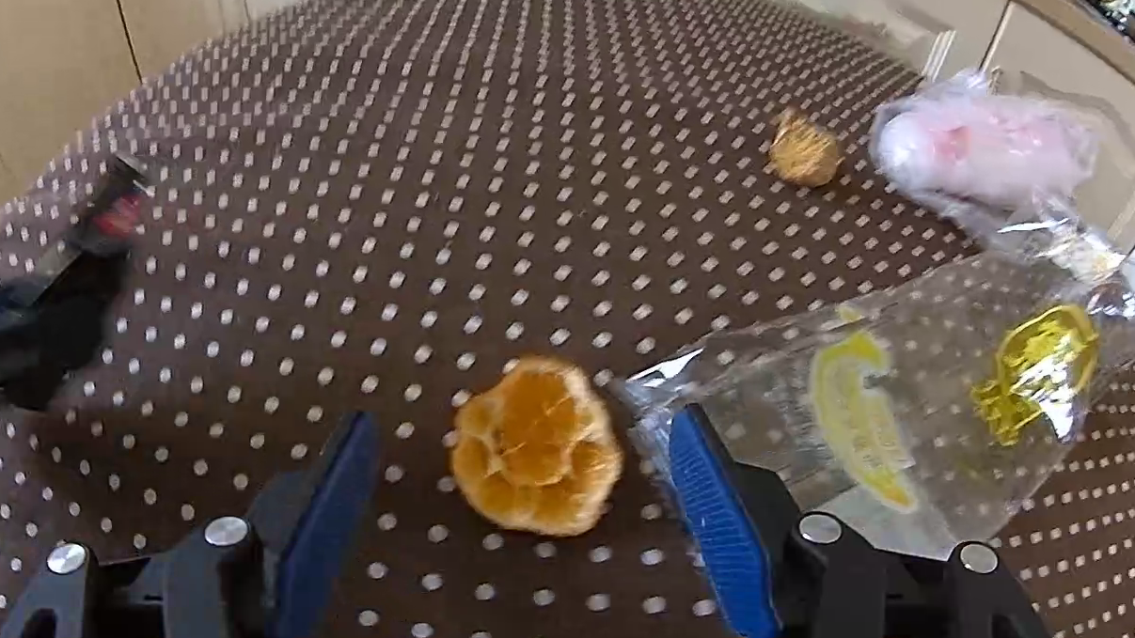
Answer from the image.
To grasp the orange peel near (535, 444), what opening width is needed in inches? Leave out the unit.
1.5

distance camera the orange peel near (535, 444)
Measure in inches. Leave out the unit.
5.0

